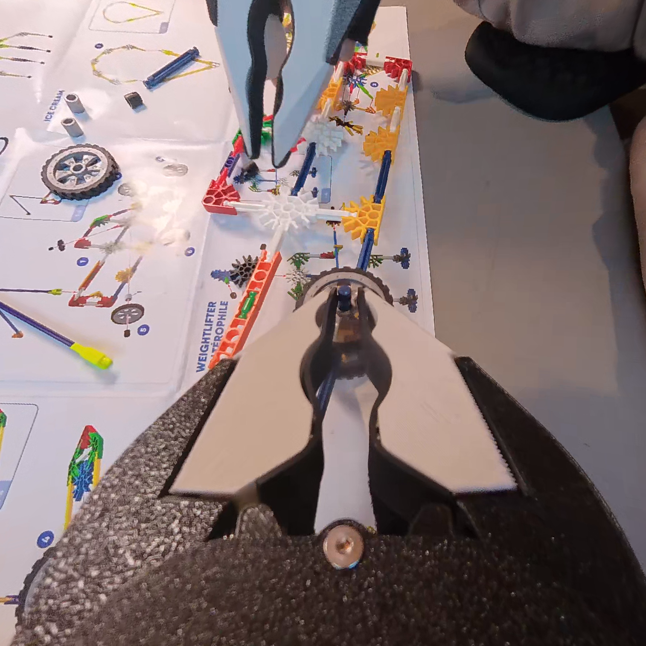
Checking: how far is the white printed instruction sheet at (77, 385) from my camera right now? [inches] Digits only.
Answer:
7.8
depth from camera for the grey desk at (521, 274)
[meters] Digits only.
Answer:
0.214
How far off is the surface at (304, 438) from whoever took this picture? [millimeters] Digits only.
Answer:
73
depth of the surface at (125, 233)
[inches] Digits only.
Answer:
9.4
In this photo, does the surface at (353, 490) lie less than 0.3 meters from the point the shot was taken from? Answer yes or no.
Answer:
Yes.
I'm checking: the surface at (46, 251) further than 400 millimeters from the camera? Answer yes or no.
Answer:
No.
